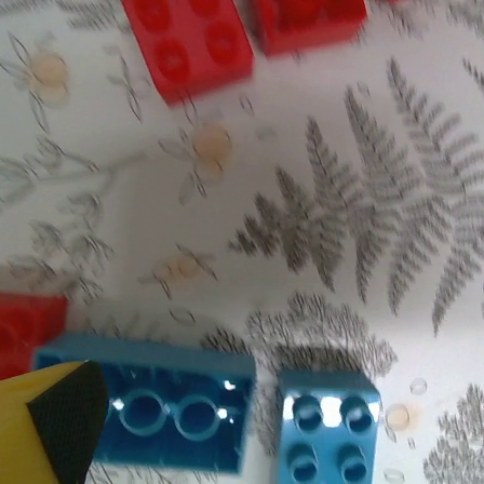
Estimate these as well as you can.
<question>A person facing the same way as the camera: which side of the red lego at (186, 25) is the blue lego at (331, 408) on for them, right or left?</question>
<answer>Right.</answer>
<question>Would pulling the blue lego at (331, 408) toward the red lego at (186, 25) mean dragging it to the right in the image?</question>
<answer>No.</answer>
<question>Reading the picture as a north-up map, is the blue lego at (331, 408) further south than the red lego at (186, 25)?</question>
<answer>Yes.</answer>
